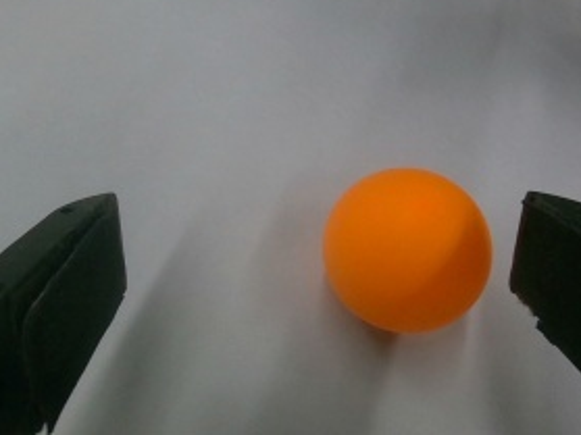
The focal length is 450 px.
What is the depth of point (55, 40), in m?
0.170
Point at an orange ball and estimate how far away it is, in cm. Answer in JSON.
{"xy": [407, 248], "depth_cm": 9.8}
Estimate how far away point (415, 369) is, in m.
0.119
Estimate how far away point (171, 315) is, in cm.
11.8
